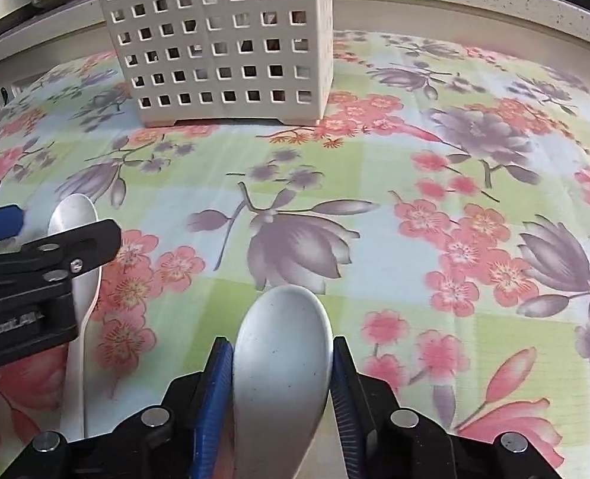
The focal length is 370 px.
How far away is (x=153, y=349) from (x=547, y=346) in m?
0.166

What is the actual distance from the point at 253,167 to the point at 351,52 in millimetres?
218

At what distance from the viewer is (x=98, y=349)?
136mm

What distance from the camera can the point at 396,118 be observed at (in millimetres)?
244

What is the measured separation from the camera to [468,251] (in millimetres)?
161

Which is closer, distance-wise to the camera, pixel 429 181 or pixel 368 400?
pixel 368 400

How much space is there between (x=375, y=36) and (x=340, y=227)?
32.5 cm

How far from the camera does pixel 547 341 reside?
0.126 metres

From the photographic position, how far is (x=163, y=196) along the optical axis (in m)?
0.200

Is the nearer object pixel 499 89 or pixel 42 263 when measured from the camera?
pixel 42 263

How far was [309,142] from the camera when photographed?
0.743 ft

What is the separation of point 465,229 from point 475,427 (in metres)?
0.098

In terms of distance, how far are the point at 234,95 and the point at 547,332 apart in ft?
0.742

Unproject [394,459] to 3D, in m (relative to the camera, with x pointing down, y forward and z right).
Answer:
(0.047, 0.066, 0.022)

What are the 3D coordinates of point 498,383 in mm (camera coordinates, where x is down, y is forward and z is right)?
(54, 117, 79)

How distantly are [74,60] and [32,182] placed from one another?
1.308 ft

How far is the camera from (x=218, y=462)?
0.106 m

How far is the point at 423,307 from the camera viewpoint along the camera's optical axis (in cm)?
14.3

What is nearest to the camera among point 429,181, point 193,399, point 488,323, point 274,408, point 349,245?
point 193,399

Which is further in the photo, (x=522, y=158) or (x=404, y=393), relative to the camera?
(x=522, y=158)

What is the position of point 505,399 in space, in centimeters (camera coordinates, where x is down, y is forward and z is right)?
(5.9, 11.3, 8.1)

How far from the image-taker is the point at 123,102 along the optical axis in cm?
30.7

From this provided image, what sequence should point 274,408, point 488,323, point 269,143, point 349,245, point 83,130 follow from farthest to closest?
point 83,130, point 269,143, point 349,245, point 488,323, point 274,408
